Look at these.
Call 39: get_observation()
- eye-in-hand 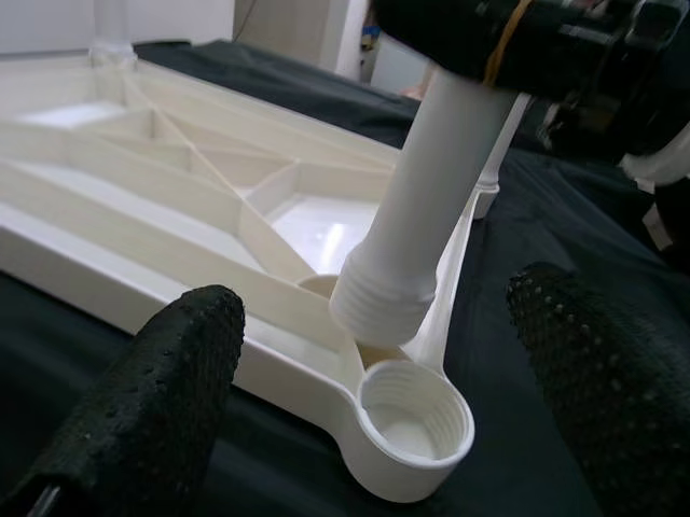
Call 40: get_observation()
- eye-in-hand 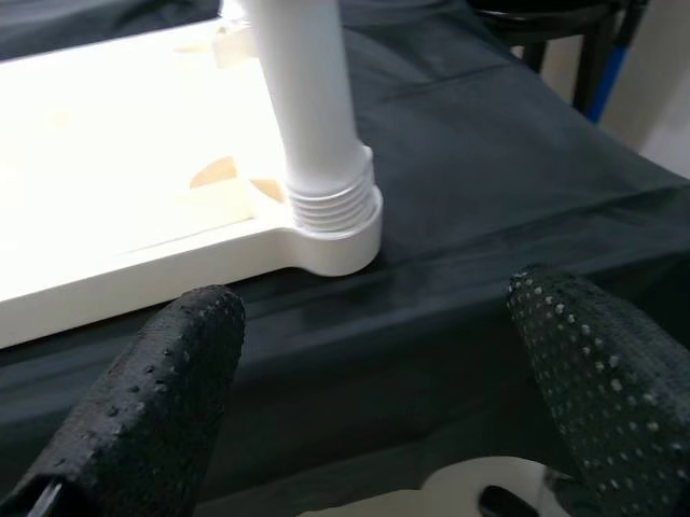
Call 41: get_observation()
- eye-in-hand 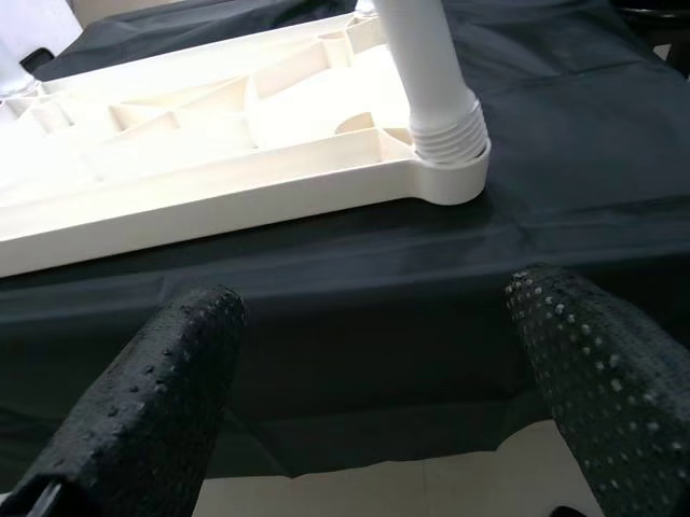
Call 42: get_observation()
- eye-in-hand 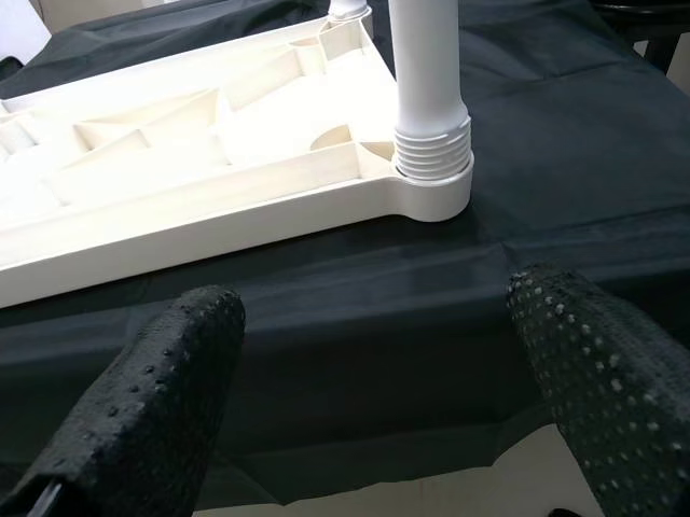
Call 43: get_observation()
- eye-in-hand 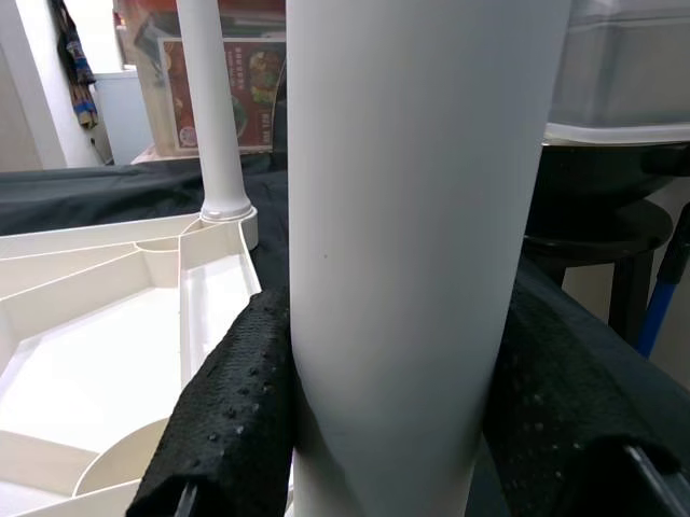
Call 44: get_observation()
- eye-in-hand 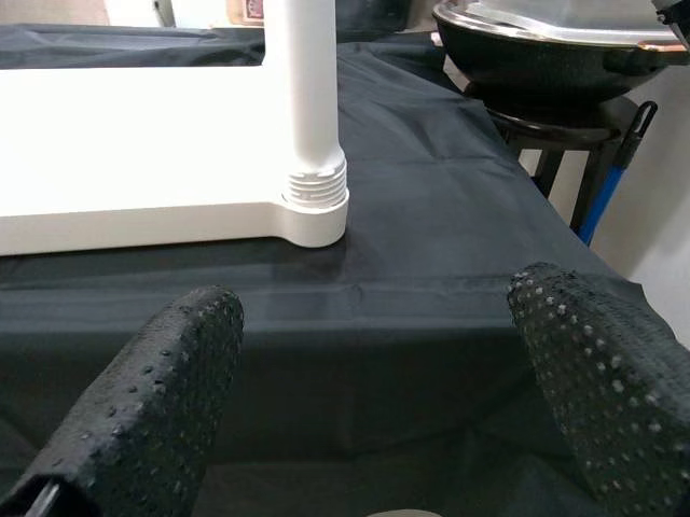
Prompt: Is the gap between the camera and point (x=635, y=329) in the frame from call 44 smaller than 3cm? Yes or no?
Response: no

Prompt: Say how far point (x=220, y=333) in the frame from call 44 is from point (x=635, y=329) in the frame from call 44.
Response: approximately 7.4cm

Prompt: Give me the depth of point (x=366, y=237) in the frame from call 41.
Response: approximately 32.2cm

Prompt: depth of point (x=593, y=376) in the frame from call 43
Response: approximately 6.1cm

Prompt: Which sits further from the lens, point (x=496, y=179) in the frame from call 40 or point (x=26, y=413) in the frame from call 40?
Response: point (x=496, y=179) in the frame from call 40

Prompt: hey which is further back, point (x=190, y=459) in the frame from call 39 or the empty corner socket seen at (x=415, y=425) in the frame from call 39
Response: the empty corner socket seen at (x=415, y=425) in the frame from call 39

